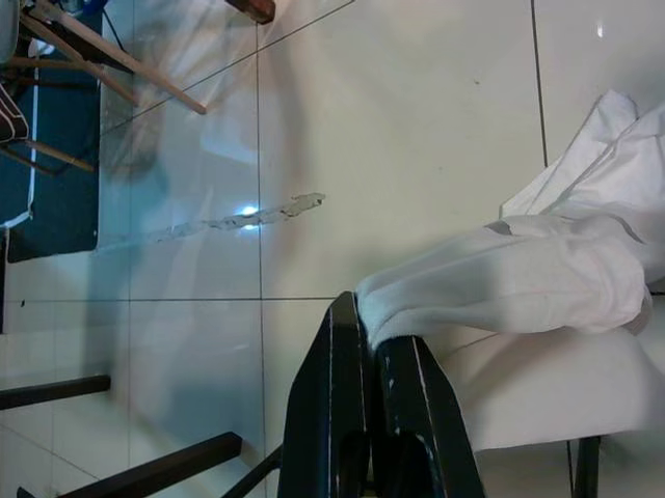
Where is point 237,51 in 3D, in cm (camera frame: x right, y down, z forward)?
(-26.0, -49.9, 107.7)

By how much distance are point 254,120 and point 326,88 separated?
216 mm

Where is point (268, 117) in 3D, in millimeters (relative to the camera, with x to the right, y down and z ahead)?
(-164, -300, 984)

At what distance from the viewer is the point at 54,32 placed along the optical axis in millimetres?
1013

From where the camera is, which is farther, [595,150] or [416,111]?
[416,111]

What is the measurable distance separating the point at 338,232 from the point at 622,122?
1.640ft

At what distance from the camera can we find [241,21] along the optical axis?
1.09 m

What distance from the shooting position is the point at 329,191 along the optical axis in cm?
86.7

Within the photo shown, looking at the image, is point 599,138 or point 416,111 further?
point 416,111

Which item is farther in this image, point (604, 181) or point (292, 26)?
point (292, 26)

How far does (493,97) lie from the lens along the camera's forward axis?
71.1 cm

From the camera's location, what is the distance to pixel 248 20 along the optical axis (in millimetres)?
1071

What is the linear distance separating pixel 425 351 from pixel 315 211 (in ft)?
2.68

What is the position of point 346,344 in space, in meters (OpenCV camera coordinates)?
(0.001, 0.018, 0.077)

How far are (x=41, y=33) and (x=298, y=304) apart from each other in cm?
84.9

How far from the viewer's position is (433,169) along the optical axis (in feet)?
2.49

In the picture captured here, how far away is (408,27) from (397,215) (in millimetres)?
366

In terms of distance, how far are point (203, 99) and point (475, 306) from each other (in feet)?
3.93

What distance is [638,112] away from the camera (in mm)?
577

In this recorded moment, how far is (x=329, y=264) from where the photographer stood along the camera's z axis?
864 millimetres

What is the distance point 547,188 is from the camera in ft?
2.08
